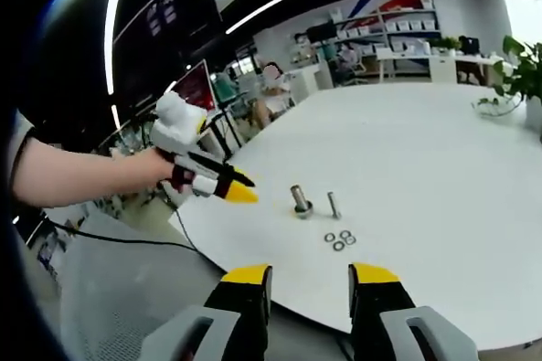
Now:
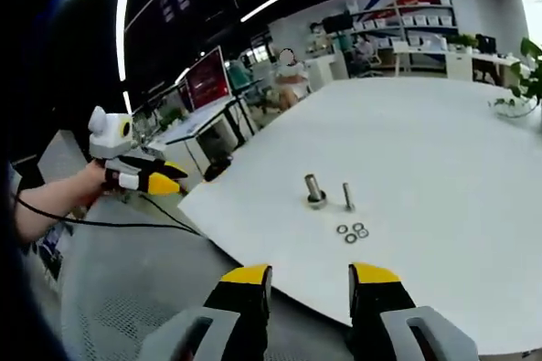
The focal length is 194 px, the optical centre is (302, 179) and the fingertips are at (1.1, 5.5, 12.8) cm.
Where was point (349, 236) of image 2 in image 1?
[337, 244]
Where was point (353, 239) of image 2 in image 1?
[341, 247]
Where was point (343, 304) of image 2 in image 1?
[337, 311]
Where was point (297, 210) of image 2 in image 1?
[284, 221]
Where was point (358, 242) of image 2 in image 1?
[346, 249]
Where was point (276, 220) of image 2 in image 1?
[265, 232]
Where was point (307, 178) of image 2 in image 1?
[293, 189]
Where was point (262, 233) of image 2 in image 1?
[252, 245]
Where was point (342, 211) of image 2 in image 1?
[329, 220]
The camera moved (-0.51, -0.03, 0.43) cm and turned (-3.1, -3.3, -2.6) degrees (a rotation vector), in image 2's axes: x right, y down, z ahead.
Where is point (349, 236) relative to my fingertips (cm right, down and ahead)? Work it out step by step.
In image 1: (337, 244)
Lens distortion: small
With the camera's turn undone = (337, 244) rotated by (3.1, 3.3, 2.6) degrees = (345, 235)
Shift in x = 345 − 349 = -4 px, too small to triangulate
Estimated depth ≈ 29.3 cm
Right of the camera ≈ 7.5 cm
Down from the camera ≈ 9.1 cm
Offset = (right, down, depth) − fingertips = (7.5, 9.1, 29.3) − (1.1, 5.5, 12.8) = (6.4, 3.6, 16.5) cm
Between the fingers? no
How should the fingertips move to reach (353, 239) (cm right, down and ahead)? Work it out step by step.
In image 1: (341, 247)
Lens distortion: small
With the camera's turn undone = (341, 247) rotated by (3.1, 3.3, 2.6) degrees = (349, 238)
Shift in x = 349 − 353 = -4 px, too small to triangulate
Estimated depth ≈ 28.5 cm
Right of the camera ≈ 7.9 cm
Down from the camera ≈ 9.4 cm
Offset = (right, down, depth) − fingertips = (7.9, 9.4, 28.5) − (1.1, 5.5, 12.8) = (6.8, 3.9, 15.7) cm
Between the fingers? no
